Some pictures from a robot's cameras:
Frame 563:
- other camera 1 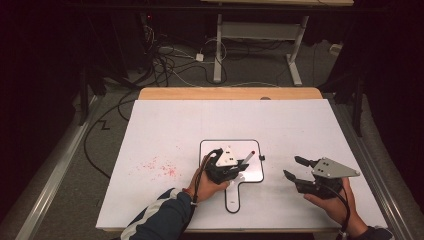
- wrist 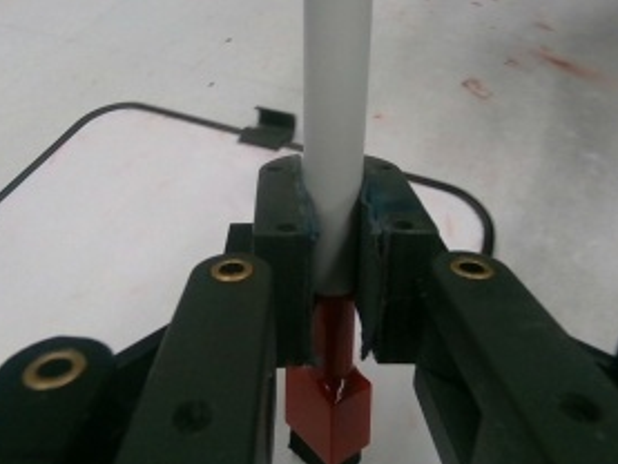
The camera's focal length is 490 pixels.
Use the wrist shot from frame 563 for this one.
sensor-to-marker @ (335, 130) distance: 7.1cm.
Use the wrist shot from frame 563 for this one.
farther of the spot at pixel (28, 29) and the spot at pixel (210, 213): The spot at pixel (28, 29).
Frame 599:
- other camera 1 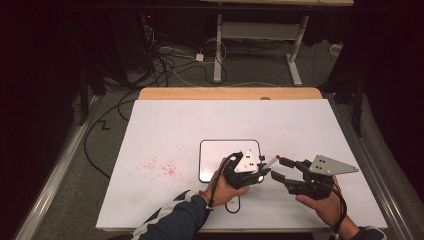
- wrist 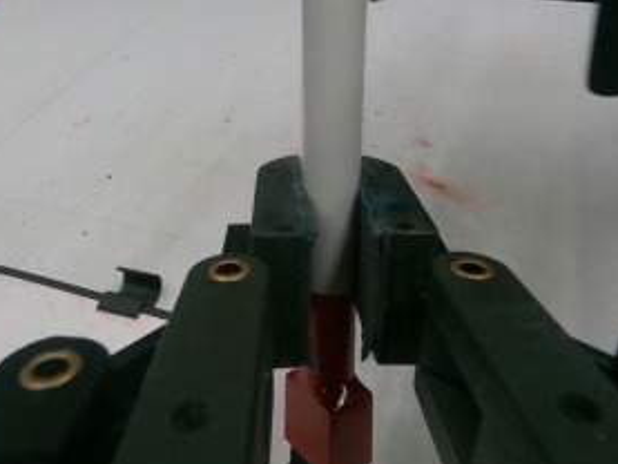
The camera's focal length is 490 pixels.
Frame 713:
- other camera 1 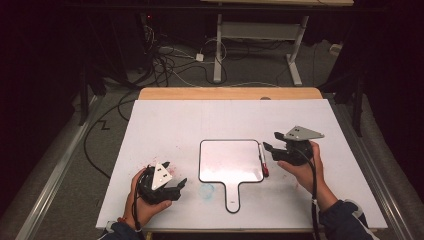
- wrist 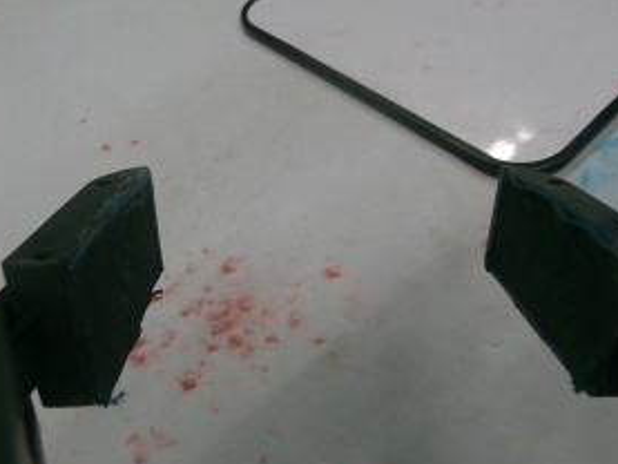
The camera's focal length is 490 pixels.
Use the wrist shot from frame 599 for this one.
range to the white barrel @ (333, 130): 7.8cm.
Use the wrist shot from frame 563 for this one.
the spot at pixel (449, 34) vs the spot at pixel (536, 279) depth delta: 9.1cm.
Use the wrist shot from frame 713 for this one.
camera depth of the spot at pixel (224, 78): 20.5cm.
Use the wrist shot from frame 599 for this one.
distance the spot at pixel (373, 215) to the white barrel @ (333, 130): 1.6cm.
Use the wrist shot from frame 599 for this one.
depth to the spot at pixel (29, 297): 17.9cm.
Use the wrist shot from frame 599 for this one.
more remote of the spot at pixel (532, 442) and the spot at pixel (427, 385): The spot at pixel (427, 385).
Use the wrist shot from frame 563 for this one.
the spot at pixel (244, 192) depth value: 16.5cm.
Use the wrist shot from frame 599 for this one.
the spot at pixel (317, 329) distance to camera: 9.6cm.
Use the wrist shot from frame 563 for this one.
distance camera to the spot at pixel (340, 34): 6.7cm.
